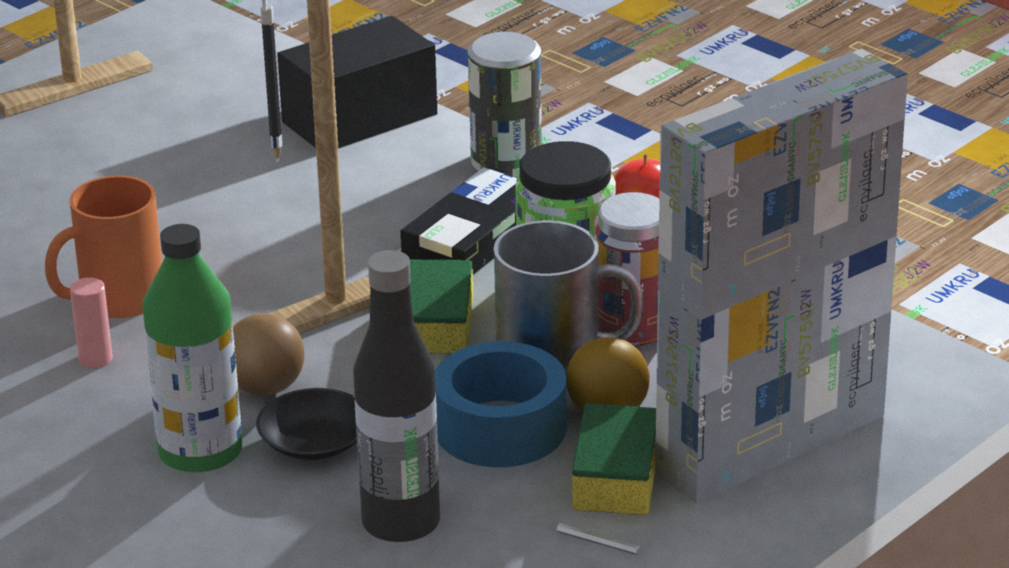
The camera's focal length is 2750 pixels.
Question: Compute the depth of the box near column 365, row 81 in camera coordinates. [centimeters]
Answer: around 256 cm

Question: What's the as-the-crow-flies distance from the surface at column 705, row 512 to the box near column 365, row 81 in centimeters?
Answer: around 65 cm

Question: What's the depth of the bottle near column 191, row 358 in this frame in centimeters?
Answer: around 209 cm

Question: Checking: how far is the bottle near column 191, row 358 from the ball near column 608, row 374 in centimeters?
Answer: around 33 cm

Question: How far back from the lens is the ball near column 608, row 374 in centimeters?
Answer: around 216 cm

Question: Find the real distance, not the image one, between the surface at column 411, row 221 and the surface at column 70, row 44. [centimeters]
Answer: around 42 cm

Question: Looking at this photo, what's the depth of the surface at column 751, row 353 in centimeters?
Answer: around 206 cm

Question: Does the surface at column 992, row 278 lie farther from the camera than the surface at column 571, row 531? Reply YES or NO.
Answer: YES

